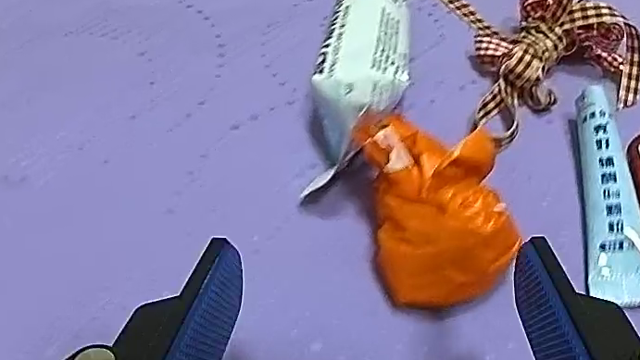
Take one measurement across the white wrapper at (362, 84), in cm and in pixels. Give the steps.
True size ≈ 3.3 cm
Edges: (315, 69), (400, 96)
Apparent size = √((400 - 315)² + (96 - 69)²) = 89 px
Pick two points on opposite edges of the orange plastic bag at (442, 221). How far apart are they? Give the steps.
True size ≈ 5.1 cm
Edges: (427, 134), (457, 304)
Apparent size = √((457 - 427)² + (304 - 134)²) = 173 px
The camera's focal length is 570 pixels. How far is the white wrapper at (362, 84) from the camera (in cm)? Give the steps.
Distance from the camera = focal length · true size / apparent size = 570 · 3.3 / 89 = 21.1 cm
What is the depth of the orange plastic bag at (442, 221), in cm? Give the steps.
Distance from the camera = focal length · true size / apparent size = 570 · 5.1 / 173 = 16.8 cm
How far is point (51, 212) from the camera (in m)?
0.180
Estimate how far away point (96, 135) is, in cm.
20.9
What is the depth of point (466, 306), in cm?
16.8
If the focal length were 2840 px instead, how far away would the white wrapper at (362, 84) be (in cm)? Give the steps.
Distance from the camera = focal length · true size / apparent size = 2840 · 3.3 / 89 = 105.3 cm
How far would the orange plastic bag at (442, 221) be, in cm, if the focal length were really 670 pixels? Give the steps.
Distance from the camera = focal length · true size / apparent size = 670 · 5.1 / 173 = 19.8 cm
